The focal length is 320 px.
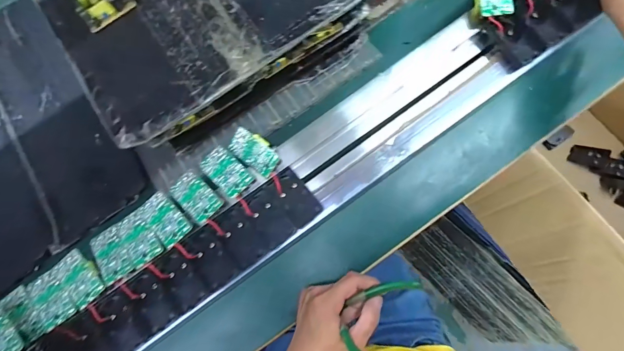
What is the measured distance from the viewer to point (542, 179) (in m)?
0.50

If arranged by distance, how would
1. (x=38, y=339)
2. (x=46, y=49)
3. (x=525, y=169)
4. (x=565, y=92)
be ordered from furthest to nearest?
1. (x=46, y=49)
2. (x=525, y=169)
3. (x=565, y=92)
4. (x=38, y=339)

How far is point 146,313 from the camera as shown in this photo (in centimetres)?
38.4

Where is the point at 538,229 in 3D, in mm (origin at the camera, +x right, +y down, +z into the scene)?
(383, 91, 544)

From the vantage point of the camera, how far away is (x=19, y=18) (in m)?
0.56

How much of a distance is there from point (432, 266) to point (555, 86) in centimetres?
69.6

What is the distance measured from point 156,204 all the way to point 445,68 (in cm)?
42.6

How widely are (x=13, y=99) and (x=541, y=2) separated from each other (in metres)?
0.82

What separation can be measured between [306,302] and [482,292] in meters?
0.73

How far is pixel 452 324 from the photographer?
42.75 inches

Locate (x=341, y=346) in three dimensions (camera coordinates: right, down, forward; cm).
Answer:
(3.2, 18.9, 35.8)

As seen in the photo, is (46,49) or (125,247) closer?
(125,247)

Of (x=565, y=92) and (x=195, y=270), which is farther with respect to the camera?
(x=565, y=92)

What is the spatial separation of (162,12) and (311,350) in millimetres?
450

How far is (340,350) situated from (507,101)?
0.42 metres

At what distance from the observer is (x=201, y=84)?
1.212 ft

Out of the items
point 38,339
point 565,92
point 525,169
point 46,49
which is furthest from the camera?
point 46,49

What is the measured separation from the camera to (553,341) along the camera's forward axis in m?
0.80

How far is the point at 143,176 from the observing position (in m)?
0.47

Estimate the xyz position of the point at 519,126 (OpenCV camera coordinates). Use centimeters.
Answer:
(30.0, -7.2, 46.0)

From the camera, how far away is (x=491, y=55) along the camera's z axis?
1.397 feet

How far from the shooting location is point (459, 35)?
434 millimetres

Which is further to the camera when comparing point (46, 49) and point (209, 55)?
point (46, 49)
